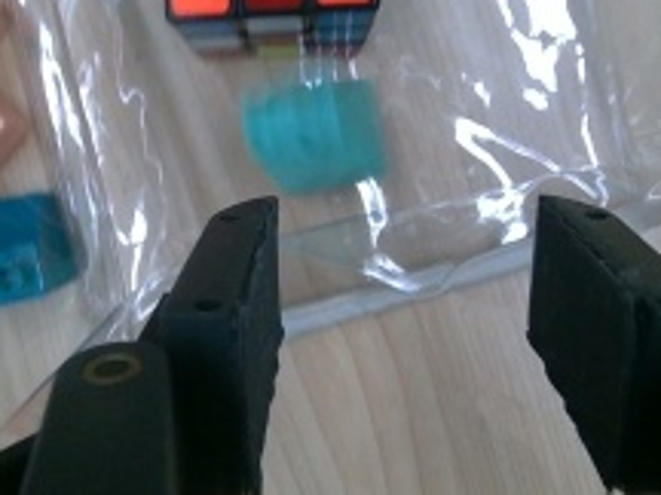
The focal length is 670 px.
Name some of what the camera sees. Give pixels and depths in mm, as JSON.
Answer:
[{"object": "teal block", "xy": [316, 139], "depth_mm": 217}]

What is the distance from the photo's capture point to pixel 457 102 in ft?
0.755

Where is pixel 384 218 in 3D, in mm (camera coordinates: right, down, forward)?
(19, -10, 233)

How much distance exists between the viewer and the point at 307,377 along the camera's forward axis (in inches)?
9.38

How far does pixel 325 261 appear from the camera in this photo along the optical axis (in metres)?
0.233

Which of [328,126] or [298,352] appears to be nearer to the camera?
[328,126]

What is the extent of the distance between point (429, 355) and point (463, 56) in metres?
0.107

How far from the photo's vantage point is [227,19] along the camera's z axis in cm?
16.8

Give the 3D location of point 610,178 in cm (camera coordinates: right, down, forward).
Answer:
(10.1, -2.5, 23.7)

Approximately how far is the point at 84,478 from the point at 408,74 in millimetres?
196

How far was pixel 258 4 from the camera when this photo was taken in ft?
0.548

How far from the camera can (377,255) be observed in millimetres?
234

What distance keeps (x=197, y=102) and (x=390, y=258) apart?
0.085m

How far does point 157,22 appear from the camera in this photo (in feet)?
0.723

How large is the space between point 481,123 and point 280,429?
0.424 ft

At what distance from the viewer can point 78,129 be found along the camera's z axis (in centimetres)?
22.3
